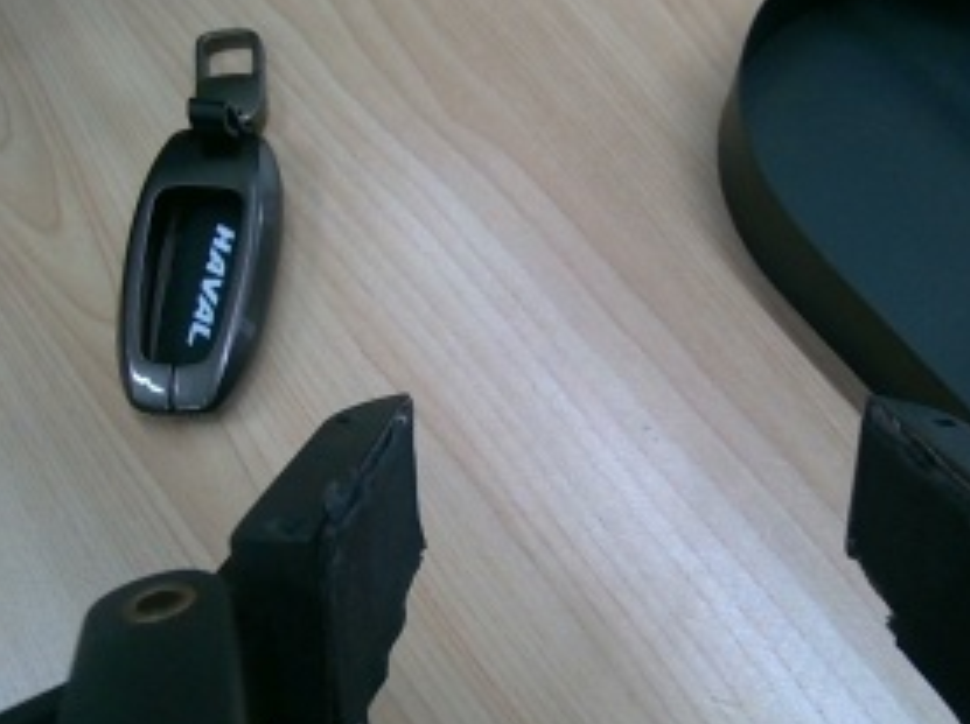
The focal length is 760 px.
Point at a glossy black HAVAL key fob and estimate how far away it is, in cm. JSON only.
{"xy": [208, 222], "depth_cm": 21.6}
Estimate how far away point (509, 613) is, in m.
0.201
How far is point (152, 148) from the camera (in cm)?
24.1
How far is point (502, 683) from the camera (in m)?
0.195
